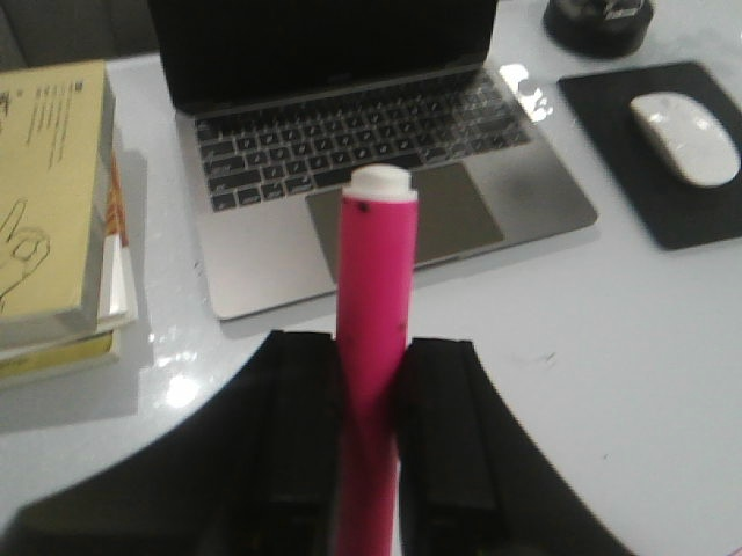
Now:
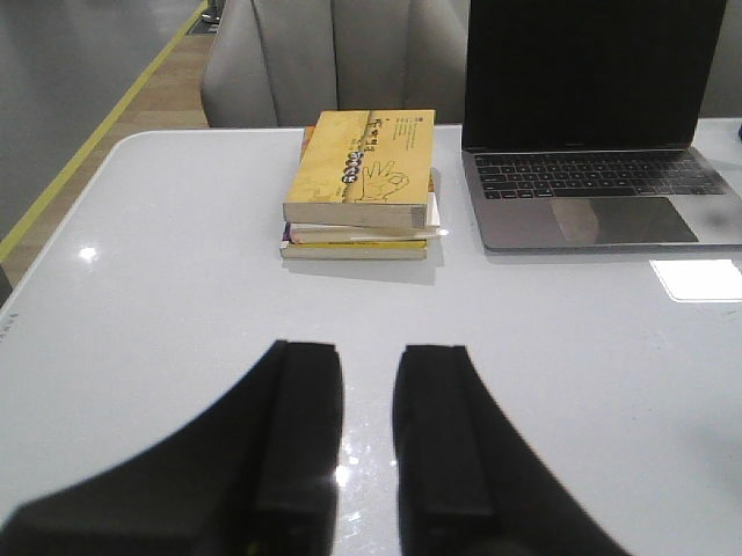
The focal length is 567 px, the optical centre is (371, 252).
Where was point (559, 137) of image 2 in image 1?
[315, 72]
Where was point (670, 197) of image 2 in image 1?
[466, 161]
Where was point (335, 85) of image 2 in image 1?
out of view
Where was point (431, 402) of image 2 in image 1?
on the gripper
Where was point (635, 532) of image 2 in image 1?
out of view
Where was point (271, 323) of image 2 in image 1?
out of view
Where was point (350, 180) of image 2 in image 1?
out of view
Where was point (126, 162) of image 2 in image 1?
out of view
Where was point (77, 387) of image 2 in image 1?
out of view
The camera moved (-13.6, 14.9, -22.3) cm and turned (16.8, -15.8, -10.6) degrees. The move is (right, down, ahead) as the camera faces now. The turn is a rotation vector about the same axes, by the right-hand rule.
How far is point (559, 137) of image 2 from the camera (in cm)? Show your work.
Same point in image 1: (315, 72)
Lens distortion: small
With the camera's turn undone = (315, 72) rotated by (-16.8, 15.8, 10.6) degrees = (490, 250)
Shift in y = 250 - 137 = 113 px
Pixels from centre = 250 - 252 = -2 px
Depth = (focal length * move down - pixels from centre * move ahead) / shift = (567 * 14.9 - (-2) * (-22.3)) / 113 = (8448.3 - 44.6) / 113 = 8403.7 / 113 = 74.4 cm
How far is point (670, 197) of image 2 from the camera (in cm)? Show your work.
Same point in image 1: (466, 161)
Lens distortion: small
With the camera's turn undone = (466, 161) rotated by (-16.8, 15.8, 10.6) degrees = (640, 365)
Shift in y = 365 - 197 = 168 px
Pixels from centre = 365 - 252 = 113 px
Depth = (focal length * move down - pixels from centre * move ahead) / shift = (567 * 14.9 - 113 * (-22.3)) / 168 = (8448.3 - (-2519.9)) / 168 = 10968.2 / 168 = 65.3 cm
